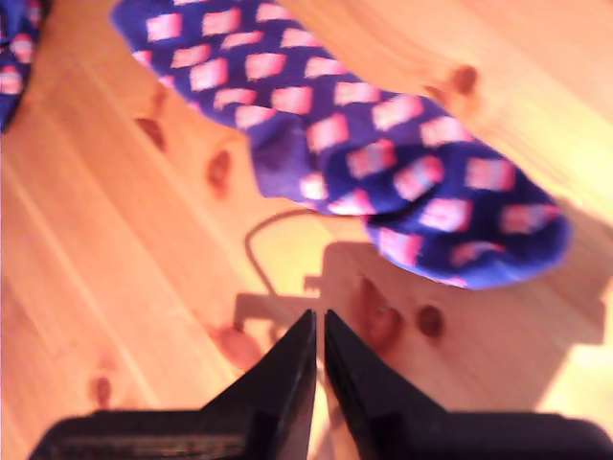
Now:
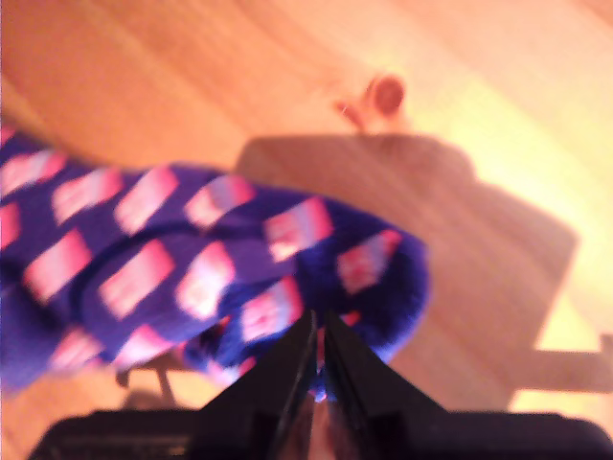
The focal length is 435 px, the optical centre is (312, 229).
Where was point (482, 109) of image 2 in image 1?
[539, 90]
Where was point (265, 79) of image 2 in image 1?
[373, 70]
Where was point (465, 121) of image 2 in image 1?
[525, 98]
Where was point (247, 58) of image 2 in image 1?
[360, 55]
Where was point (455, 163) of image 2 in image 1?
[516, 130]
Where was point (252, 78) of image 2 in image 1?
[363, 69]
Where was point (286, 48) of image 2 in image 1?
[389, 47]
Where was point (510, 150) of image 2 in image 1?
[559, 120]
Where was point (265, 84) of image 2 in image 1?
[373, 74]
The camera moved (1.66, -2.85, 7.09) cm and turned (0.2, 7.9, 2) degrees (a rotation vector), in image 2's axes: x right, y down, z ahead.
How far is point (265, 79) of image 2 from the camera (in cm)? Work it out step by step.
In image 1: (373, 70)
Lens distortion: small
Corrected for the turn = (373, 70) rotated by (-0.2, -7.9, -2) degrees = (307, 72)
Disparity in x = 307 - 265 = 42 px
Pixels from centre = 307 - 312 = -5 px
Depth = (focal length * move right - pixels from centre * move ahead) / disparity = (435 * 1.66 - (-5) * 7.09) / 42 = (722.1 - (-35.45)) / 42 = 757.55 / 42 = 18.0 cm
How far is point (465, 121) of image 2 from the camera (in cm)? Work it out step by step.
In image 1: (525, 98)
Lens distortion: small
Corrected for the turn = (525, 98) rotated by (-0.2, -7.9, -2) degrees = (450, 101)
Disparity in y = 101 - 121 = -20 px
Pixels from centre = 101 - 229 = -128 px
Depth = (focal length * move down - pixels from centre * move ahead) / disparity = (435 * (-2.85) - (-128) * 7.09) / (-20) = (-1239.75 - (-907.52)) / (-20) = -332.23 / (-20) = 16.6 cm
